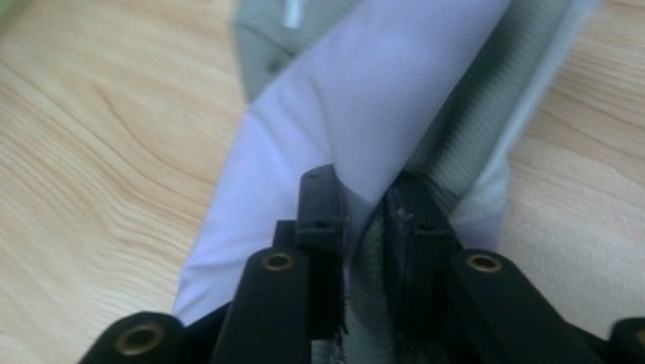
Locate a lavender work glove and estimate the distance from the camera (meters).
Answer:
(371, 101), 0.094 meters

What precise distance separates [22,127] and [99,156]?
0.142 ft

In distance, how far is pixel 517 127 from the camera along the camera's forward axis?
0.357ft

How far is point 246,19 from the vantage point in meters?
0.159

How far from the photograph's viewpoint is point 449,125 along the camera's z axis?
108mm

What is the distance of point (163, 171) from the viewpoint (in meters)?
0.151

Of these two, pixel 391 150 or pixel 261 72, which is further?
pixel 261 72

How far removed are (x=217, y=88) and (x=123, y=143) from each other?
0.043 metres

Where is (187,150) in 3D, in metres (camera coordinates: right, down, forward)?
(-0.051, -0.012, 0.151)

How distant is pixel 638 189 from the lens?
12.2 cm

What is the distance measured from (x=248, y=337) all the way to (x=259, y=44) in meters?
0.119

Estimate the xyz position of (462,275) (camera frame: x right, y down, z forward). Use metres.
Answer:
(0.024, 0.016, 0.068)

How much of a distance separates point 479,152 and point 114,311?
130mm

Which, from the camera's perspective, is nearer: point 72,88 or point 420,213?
point 420,213

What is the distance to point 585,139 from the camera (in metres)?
0.128

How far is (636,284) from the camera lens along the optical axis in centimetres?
11.4

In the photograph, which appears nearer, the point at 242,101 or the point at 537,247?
the point at 537,247

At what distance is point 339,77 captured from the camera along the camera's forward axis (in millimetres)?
97
